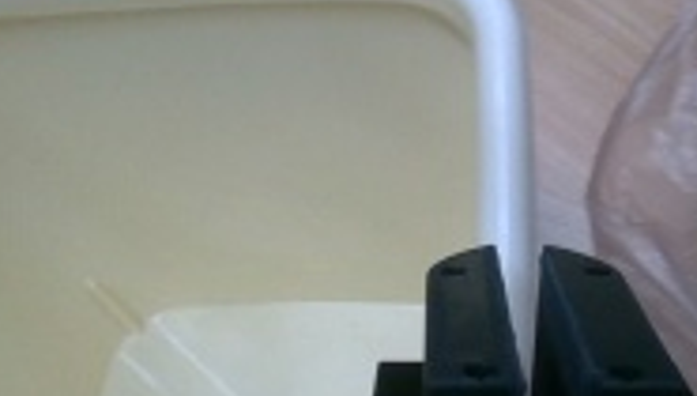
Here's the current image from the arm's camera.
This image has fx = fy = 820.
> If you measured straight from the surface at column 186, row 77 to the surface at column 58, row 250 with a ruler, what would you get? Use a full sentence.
The estimated distance from the surface at column 58, row 250 to the surface at column 186, row 77 is 3.2in.
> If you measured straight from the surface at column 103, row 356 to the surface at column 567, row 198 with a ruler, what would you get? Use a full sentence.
The estimated distance from the surface at column 567, row 198 to the surface at column 103, row 356 is 6.8in.
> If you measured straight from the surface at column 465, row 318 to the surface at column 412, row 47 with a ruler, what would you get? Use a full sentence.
The estimated distance from the surface at column 412, row 47 to the surface at column 465, row 318 is 4.4in.
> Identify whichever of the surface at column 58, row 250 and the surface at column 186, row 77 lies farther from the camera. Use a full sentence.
Of the surface at column 58, row 250 and the surface at column 186, row 77, the one sitting further away is the surface at column 58, row 250.
